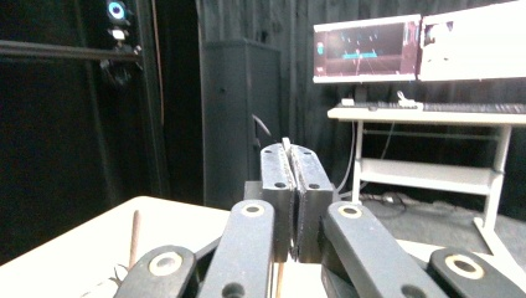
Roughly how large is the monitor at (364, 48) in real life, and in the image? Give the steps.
Real span ~ 58.9 cm
Endpoints: (314, 50), (419, 47)
Apparent span = sqrt((419 - 314)**2 + (50 - 47)**2) = 105 px
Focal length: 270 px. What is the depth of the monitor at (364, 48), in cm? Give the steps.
Distance from the camera = focal length * real span / apparent span = 270 * 58.9 / 105 = 151.5 cm
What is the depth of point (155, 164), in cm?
154.2
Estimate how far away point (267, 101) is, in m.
1.829
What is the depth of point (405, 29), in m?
1.503
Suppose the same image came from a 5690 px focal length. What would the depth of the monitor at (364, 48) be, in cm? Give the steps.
Distance from the camera = focal length * real span / apparent span = 5690 * 58.9 / 105 = 3191.8 cm
